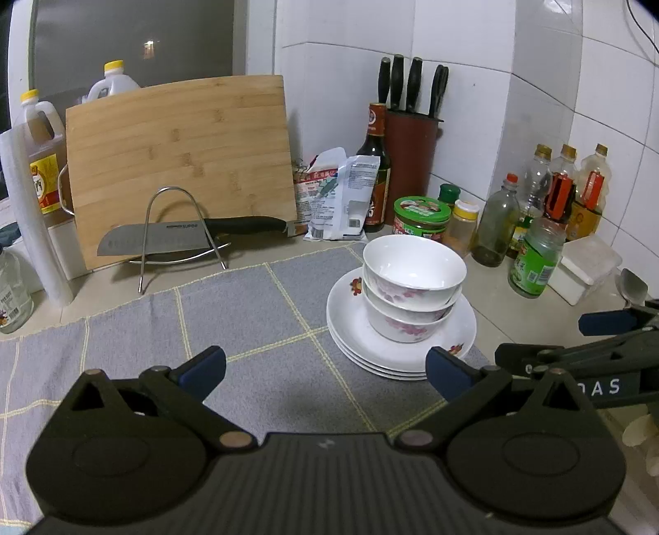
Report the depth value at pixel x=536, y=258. In this image, the depth of pixel x=536, y=258 is roughly 404 mm.
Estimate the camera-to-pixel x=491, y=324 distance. The camera sees pixel x=491, y=324 at a depth of 395 mm.
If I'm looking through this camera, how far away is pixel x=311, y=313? The distance between the lens and pixel x=311, y=313 is 398 mm.
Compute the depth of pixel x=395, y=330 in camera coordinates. The depth of pixel x=395, y=330 is 319 mm.
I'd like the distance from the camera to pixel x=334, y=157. Pixel x=334, y=157 appears at a camera distance of 531 mm.
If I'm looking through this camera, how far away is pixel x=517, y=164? The distance between the lens and pixel x=517, y=164 is 483 mm.
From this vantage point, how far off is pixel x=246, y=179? Along the camera's viewing axis, pixel x=246, y=179 is 446 mm out.
